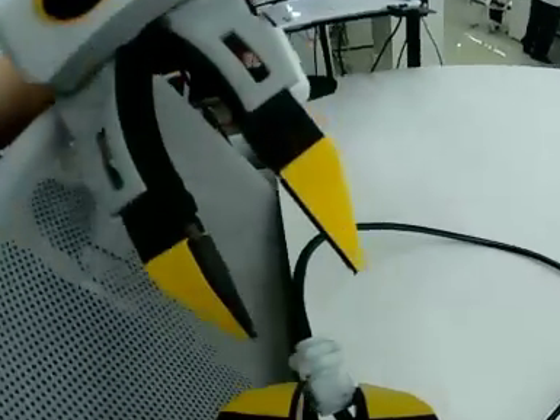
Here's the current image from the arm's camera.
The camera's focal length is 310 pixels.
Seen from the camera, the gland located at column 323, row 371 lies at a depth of ten centimetres.
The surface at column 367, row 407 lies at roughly eight centimetres from the camera.
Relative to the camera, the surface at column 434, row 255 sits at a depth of twenty-six centimetres.
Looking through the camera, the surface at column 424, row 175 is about thirty-three centimetres away.
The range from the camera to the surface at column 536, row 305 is nineteen centimetres.
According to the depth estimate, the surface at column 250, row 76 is ten centimetres from the camera.
